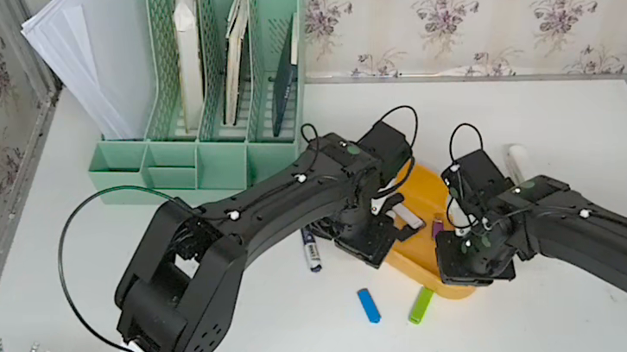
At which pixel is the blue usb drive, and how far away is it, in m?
(364, 295), 0.945 m
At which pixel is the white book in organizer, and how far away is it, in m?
(192, 109), 1.075 m
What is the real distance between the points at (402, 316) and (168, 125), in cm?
53.9
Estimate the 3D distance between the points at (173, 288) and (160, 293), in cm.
1.2
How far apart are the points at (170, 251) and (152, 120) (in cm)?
54.9
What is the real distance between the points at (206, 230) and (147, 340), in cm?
11.0
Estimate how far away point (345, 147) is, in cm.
71.6
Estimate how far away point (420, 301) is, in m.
0.929
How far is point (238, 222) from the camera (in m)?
0.568
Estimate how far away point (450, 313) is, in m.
0.924
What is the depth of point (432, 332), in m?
0.919
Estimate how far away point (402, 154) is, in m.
0.803
